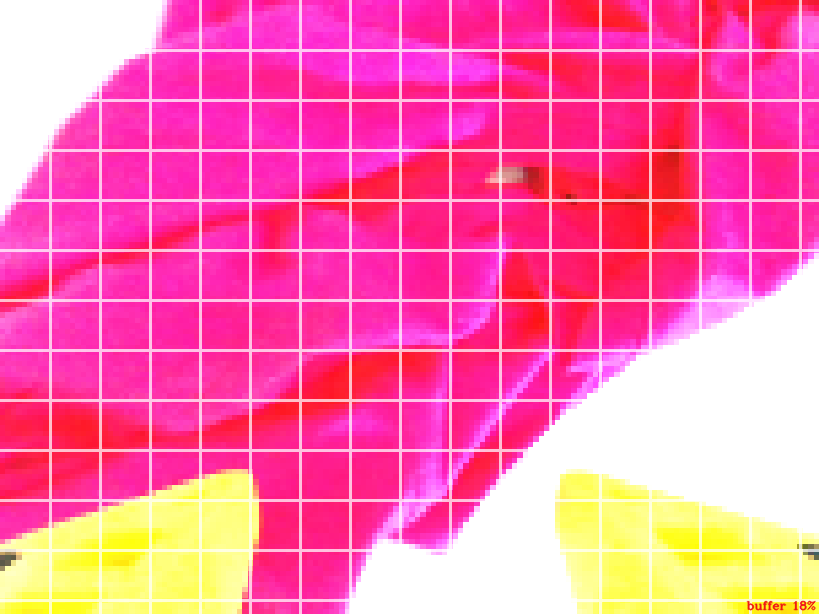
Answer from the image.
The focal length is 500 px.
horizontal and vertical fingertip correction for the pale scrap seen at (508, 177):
46 millimeters to the right; 28 millimeters up
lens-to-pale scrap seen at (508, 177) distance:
219 millimeters
